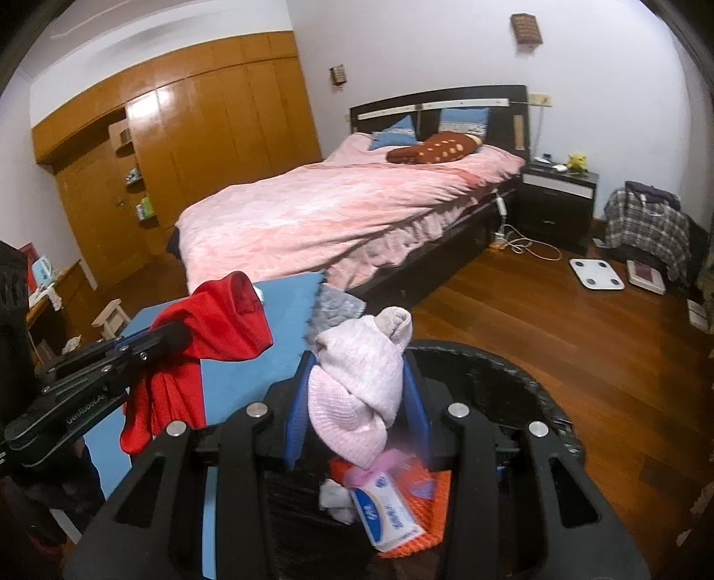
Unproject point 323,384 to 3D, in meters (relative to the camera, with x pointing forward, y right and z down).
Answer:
(0.097, -0.013, 0.034)

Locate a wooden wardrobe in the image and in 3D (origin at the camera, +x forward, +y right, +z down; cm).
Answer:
(201, 134), at (235.8, -179.1, -180.6)

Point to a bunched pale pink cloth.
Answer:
(357, 384)

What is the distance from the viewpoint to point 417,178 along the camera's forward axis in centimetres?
110.8

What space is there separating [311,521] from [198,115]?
11.511 feet

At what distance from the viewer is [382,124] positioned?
7.532 feet

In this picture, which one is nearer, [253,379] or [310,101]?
[253,379]

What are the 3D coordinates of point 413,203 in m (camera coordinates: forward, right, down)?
(1.019, 0.216, -0.351)

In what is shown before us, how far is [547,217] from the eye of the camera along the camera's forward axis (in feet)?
4.33

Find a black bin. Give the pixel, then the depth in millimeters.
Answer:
[536, 393], 227 millimeters

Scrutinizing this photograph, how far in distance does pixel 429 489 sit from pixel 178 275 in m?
2.73

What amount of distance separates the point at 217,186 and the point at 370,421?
133.34 inches

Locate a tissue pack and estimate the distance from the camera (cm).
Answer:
[388, 513], 23.3 cm

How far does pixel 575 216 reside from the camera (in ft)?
3.79

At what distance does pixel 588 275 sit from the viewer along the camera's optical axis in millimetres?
1068

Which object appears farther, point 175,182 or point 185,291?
point 175,182

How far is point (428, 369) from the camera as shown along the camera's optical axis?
32.9cm

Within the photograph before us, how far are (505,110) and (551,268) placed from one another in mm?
1145

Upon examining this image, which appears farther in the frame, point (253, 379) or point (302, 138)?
point (302, 138)

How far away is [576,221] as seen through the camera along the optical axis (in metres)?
1.17

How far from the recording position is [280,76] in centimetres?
259.0
